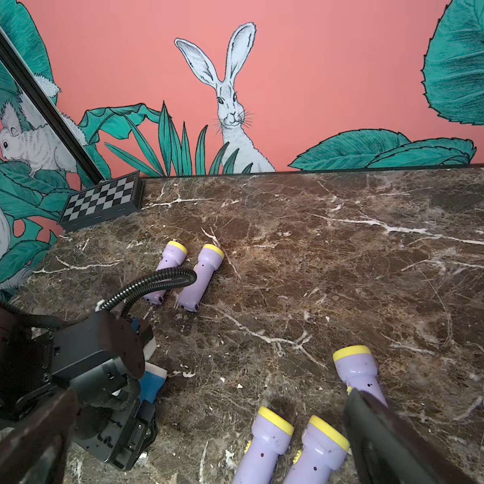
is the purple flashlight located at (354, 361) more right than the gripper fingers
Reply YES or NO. YES.
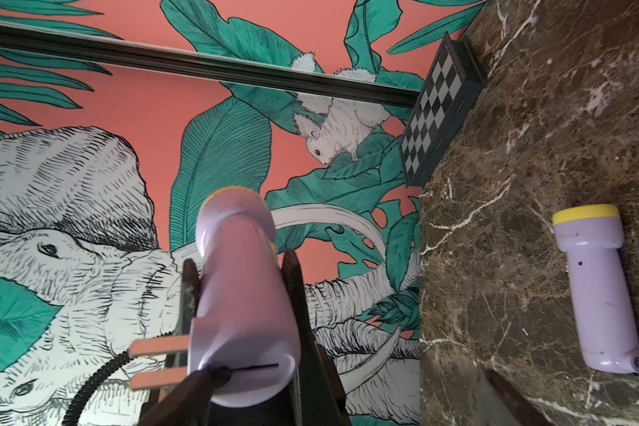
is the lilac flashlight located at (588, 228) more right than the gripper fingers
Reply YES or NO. YES.
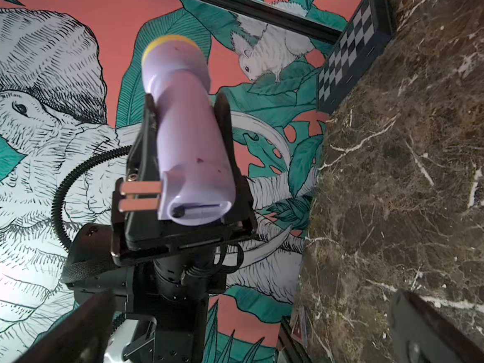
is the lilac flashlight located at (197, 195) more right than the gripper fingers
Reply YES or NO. NO.
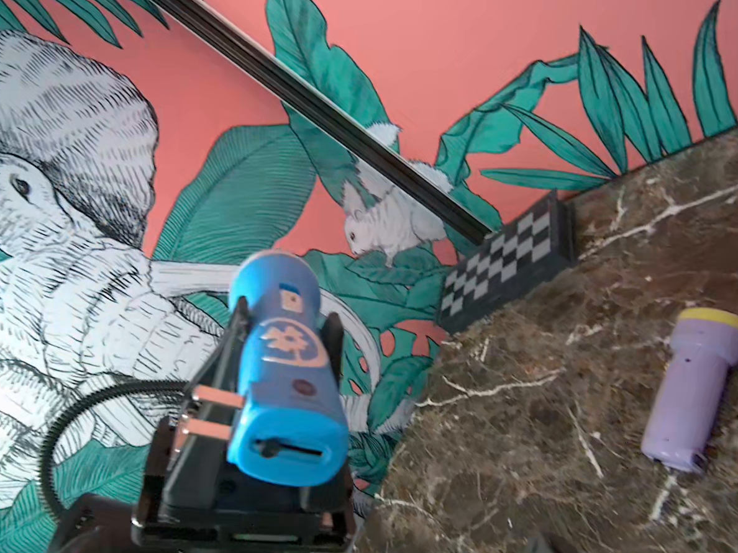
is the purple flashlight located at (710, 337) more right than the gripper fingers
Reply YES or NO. YES.
